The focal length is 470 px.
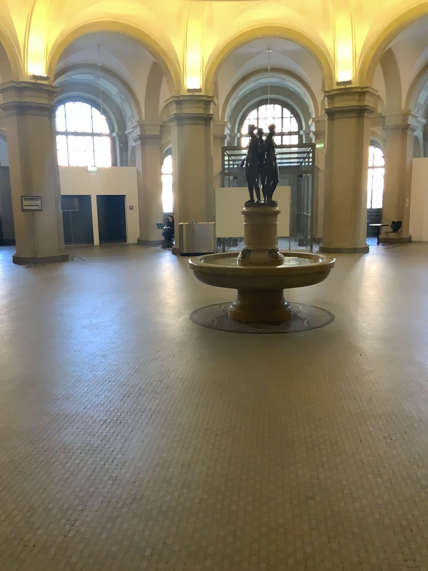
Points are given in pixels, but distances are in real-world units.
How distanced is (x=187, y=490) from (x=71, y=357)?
2.63 m

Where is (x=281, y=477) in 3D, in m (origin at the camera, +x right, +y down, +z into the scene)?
(0.38, 1.11, 2.65)

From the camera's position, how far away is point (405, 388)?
3.95 meters

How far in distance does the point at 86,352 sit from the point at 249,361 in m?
1.70

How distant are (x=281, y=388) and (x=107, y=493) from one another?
1.83 meters

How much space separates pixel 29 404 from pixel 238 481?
6.33 feet

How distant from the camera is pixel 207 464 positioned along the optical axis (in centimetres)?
281

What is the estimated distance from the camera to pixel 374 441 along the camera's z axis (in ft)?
10.0

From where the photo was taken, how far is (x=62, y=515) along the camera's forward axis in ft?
7.75

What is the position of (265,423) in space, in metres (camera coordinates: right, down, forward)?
(0.37, 1.01, 3.32)

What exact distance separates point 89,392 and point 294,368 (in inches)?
73.2

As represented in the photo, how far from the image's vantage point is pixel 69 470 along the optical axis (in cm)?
276

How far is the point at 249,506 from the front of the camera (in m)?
2.40

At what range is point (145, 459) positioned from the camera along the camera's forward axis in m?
2.87

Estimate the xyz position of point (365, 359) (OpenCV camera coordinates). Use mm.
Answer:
(1496, 783, 4645)

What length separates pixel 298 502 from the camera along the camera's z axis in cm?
244

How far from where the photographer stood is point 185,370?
14.4 feet
